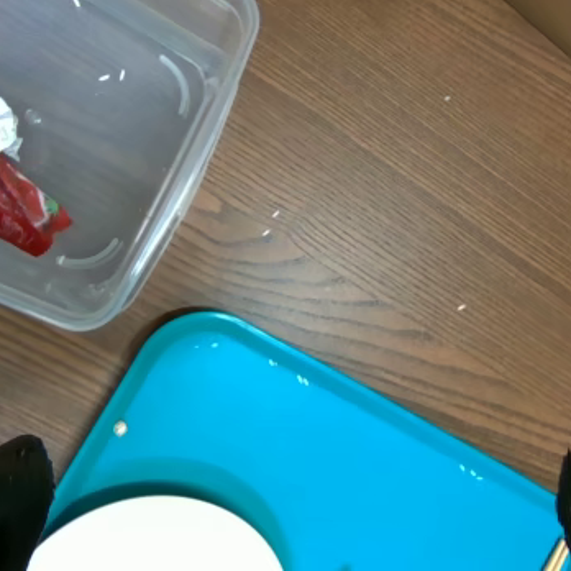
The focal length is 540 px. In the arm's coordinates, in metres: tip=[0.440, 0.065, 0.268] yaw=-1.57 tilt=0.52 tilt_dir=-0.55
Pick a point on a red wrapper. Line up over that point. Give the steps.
Red wrapper: at (15, 210)
Where the gripper would land: (188, 320)
Offset right in the image ~ -0.098 m
Offset up in the image ~ 0.066 m
Image right, in the arm's axes = (cos(yaw), sin(yaw)) = (cos(-1.57), sin(-1.57)) = (0.001, -1.000)
Image up, in the arm's axes = (-sin(yaw), cos(yaw)) = (1.000, 0.001)
Move = offset right * image right + offset up * image up = -0.098 * (0.001, -1.000) + 0.066 * (1.000, 0.001) = (0.066, 0.098) m
New position = tip + move = (0.440, 0.065) + (0.066, 0.098) = (0.506, 0.163) m
Length of the move = sqrt(0.066**2 + 0.098**2) = 0.118 m
Lined up before the move (within 0.02 m)? 0.118 >= 0.02, so no
